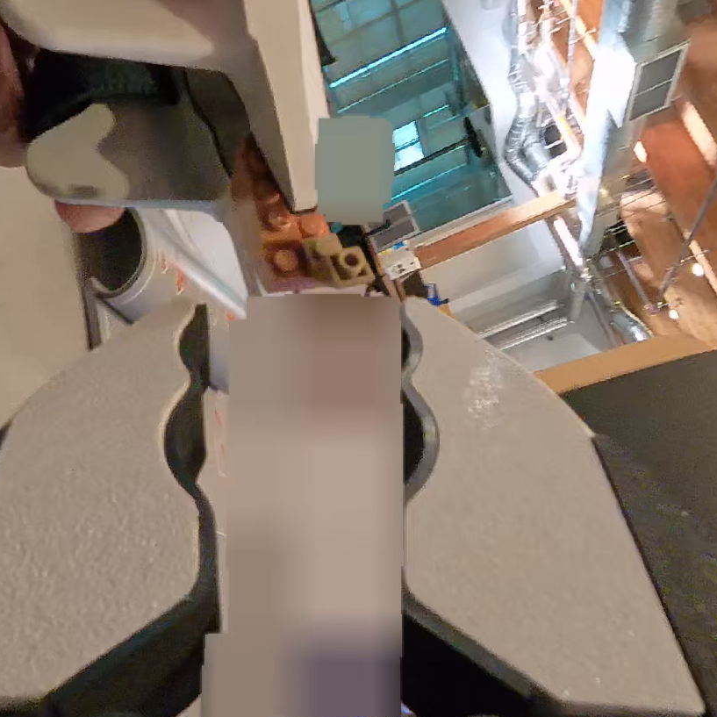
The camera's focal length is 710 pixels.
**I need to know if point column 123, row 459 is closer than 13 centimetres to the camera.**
yes

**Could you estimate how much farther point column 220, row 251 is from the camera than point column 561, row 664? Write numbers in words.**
fifty-one centimetres

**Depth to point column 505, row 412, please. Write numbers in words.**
ten centimetres

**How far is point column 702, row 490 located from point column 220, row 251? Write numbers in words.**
forty-seven centimetres

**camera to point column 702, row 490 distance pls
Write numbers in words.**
sixty-five centimetres

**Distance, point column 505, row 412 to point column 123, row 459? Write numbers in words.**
five centimetres

